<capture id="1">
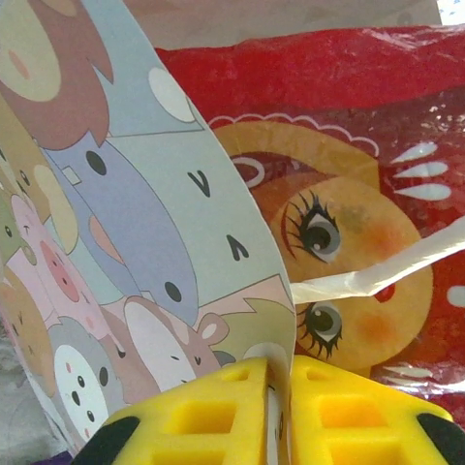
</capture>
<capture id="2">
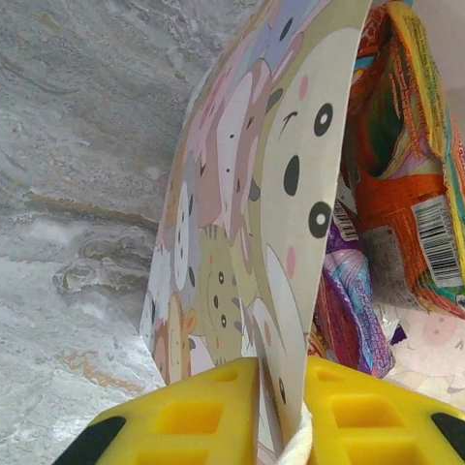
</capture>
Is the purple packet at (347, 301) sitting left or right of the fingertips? right
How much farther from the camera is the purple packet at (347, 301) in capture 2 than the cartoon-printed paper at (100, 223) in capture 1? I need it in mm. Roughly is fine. 49 mm
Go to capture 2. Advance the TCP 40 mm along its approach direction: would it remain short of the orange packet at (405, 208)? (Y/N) Y
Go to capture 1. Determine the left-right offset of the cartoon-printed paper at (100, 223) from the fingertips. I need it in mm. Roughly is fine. 50 mm to the left
